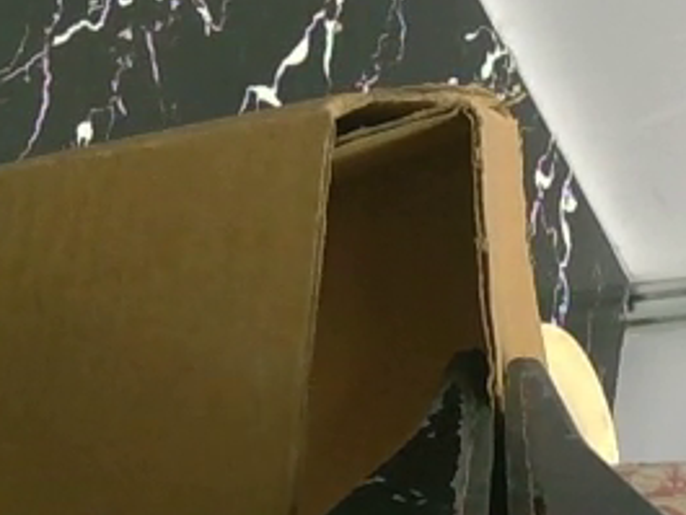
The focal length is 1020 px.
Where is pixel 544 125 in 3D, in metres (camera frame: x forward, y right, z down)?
(0.660, 0.134, -0.088)

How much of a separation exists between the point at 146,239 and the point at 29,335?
0.018m

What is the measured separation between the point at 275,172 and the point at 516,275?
0.039 meters

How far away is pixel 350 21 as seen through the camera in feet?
1.558

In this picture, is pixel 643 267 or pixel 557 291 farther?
pixel 643 267

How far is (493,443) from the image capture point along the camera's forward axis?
10.8 centimetres

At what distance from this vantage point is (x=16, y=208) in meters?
0.129

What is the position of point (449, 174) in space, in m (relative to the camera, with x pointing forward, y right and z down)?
(0.136, 0.015, -0.011)

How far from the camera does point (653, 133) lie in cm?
68.7

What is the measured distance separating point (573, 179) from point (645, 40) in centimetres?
11.0

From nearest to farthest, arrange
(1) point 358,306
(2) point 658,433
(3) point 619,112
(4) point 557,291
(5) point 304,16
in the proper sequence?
(1) point 358,306, (5) point 304,16, (4) point 557,291, (3) point 619,112, (2) point 658,433

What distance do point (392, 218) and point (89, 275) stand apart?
4.2 cm

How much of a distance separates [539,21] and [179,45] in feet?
1.060

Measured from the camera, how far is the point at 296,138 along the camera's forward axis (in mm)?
116

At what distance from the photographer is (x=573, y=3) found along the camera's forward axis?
621mm

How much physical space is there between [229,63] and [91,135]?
78mm

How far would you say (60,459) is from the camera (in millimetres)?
117

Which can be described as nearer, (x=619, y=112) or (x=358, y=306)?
(x=358, y=306)

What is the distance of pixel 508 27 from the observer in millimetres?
624

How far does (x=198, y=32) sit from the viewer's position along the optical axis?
15.18 inches

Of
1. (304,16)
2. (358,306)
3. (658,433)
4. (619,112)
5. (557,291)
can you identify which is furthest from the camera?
(658,433)

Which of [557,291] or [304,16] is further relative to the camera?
[557,291]

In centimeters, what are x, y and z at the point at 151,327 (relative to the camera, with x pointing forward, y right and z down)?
(11.6, -2.0, 0.8)
